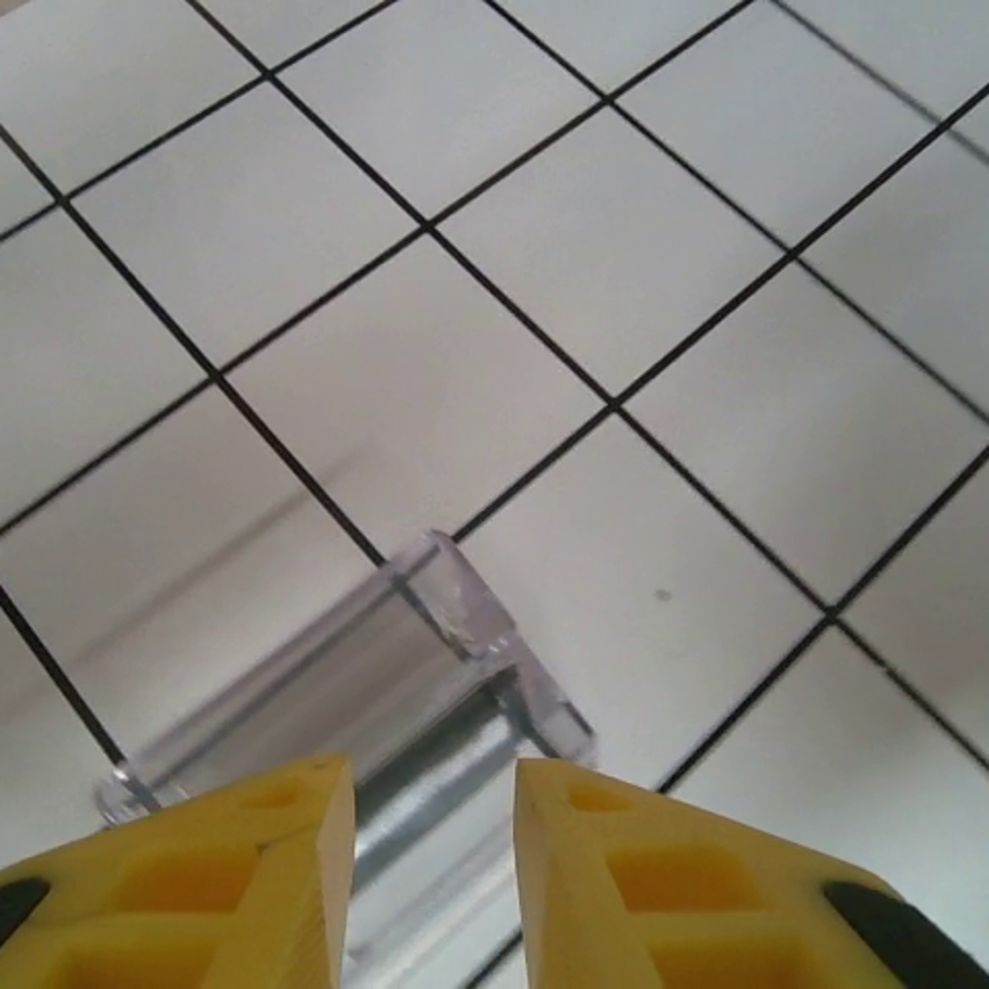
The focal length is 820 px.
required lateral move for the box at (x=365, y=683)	Left
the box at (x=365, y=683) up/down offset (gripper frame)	3.6 in down
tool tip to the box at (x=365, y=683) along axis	5.2 in
